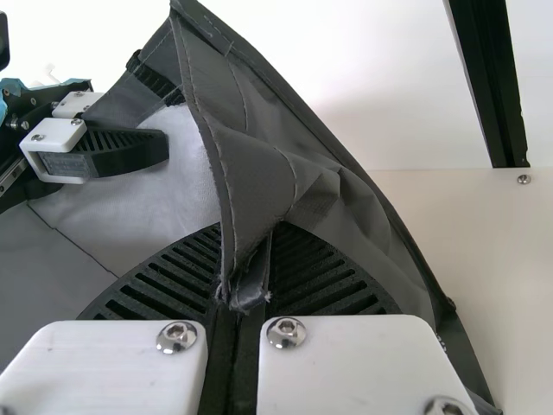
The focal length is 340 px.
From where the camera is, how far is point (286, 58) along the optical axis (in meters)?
0.430

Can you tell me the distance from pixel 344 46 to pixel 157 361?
1.278 ft

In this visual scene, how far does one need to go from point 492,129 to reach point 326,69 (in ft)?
0.675

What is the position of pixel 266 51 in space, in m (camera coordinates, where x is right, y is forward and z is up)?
(-0.014, 0.432, 0.199)

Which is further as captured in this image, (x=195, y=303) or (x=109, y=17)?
(x=109, y=17)

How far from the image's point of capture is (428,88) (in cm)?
37.7

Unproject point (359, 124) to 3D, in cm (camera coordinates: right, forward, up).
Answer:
(11.5, 47.8, 11.5)

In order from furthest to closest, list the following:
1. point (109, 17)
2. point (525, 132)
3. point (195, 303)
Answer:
point (109, 17)
point (525, 132)
point (195, 303)

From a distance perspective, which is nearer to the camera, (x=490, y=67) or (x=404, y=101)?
(x=490, y=67)

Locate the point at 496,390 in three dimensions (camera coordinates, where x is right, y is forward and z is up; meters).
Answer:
(0.205, 0.315, -0.172)

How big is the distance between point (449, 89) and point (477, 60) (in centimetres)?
4.5

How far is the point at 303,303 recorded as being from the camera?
8.2 centimetres

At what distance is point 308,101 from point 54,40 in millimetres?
433

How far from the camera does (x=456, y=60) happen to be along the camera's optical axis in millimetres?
335

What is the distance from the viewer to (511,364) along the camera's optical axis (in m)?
0.319

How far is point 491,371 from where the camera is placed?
324mm

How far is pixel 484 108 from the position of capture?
0.367 meters

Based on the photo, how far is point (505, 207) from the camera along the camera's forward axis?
40.2cm

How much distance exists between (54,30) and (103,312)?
0.626 m

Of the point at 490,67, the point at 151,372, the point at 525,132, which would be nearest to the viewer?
the point at 151,372

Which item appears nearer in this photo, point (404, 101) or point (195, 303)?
point (195, 303)

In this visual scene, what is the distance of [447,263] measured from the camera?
40.6 cm

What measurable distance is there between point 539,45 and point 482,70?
0.153 ft
